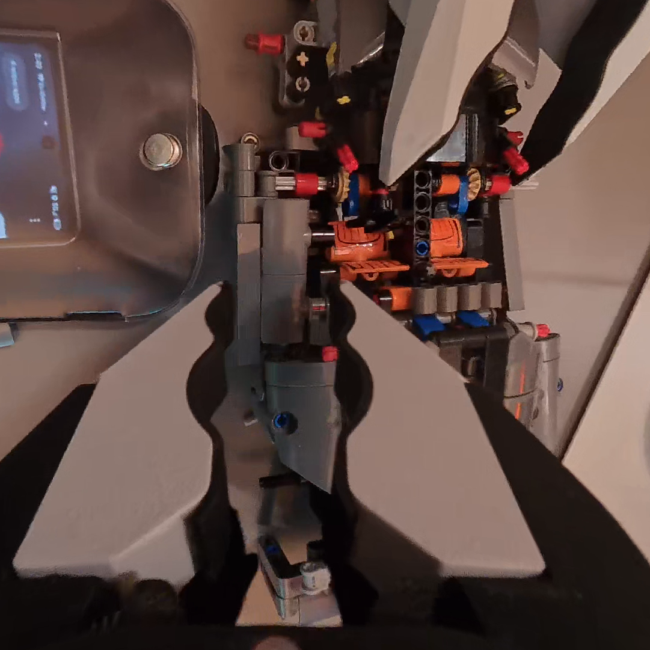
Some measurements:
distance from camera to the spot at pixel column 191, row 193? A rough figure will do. 16 cm
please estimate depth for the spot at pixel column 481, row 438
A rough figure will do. 8 cm
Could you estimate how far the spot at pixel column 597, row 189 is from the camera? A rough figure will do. 25 cm
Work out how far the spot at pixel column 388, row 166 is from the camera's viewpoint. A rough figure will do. 16 cm
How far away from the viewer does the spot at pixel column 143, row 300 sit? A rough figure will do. 16 cm
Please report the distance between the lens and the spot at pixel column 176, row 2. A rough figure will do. 17 cm
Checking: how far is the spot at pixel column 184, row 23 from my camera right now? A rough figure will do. 16 cm
